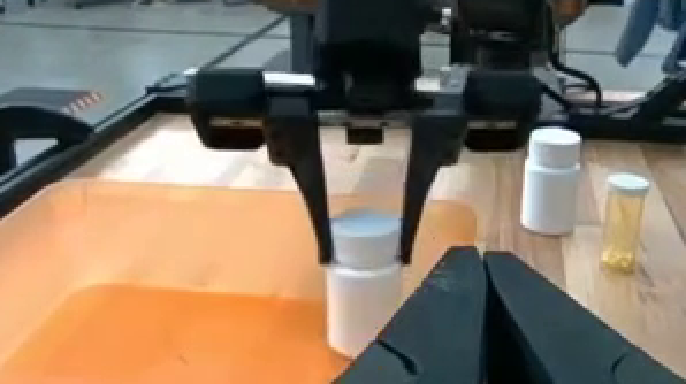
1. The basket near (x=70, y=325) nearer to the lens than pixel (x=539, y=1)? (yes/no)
Yes
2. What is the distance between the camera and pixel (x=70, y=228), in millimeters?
470 mm
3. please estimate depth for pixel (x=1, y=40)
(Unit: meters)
4.607 m
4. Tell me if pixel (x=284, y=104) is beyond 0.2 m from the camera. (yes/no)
Yes
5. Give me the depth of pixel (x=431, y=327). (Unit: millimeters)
79 mm
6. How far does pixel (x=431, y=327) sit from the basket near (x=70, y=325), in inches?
16.1 in
